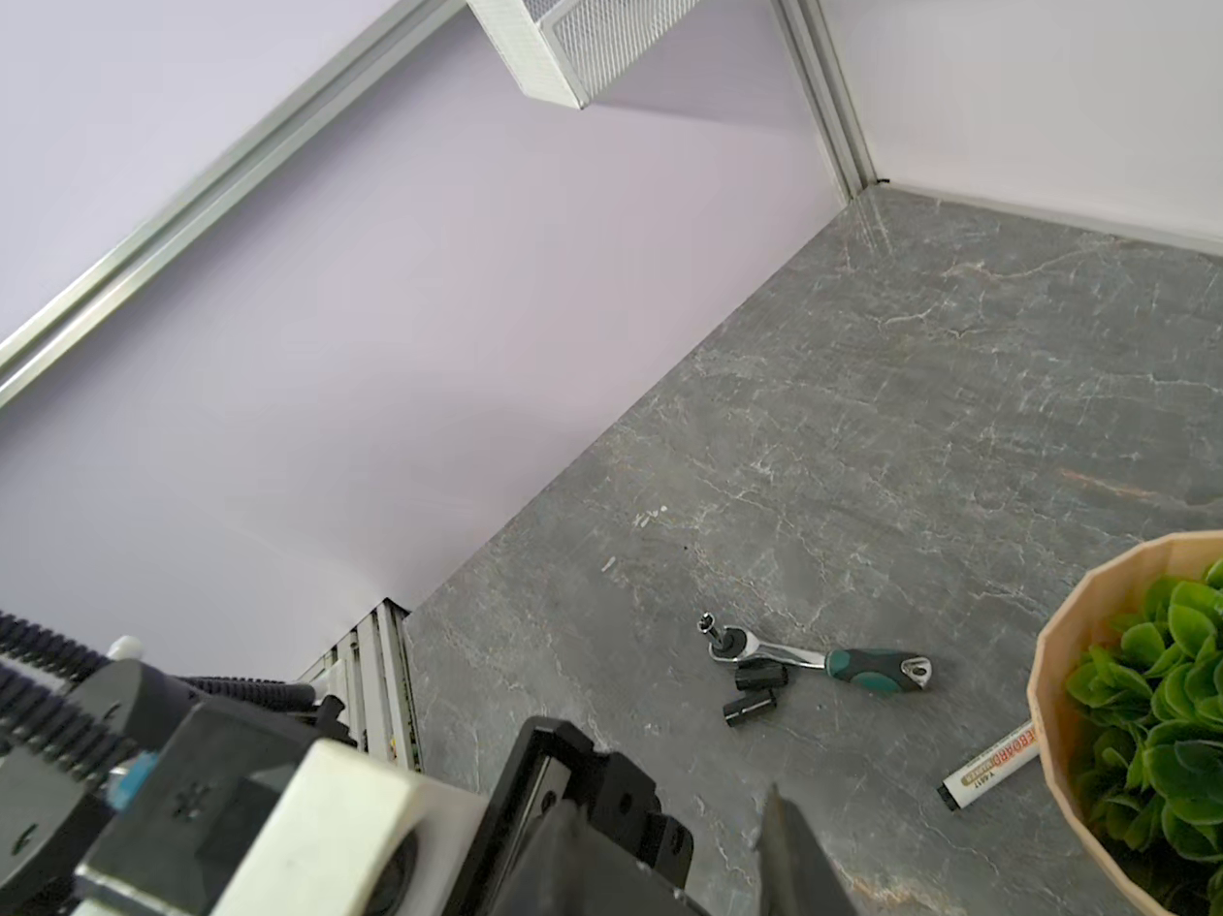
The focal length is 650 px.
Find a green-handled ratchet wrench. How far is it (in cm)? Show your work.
Position in the image: (888, 672)
Edges: (706, 636), (929, 679)
Size in pixels = √((929 − 706)² + (679 − 636)²) = 227 px
Physical size ≈ 14.7 cm
Depth = focal length × physical size / size in pixels = 650 × 14.7 / 227 = 42.1 cm
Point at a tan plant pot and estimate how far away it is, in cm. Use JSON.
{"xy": [1186, 551], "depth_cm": 25.3}
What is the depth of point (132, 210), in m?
0.512
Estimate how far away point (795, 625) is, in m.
0.460
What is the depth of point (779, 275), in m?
0.734
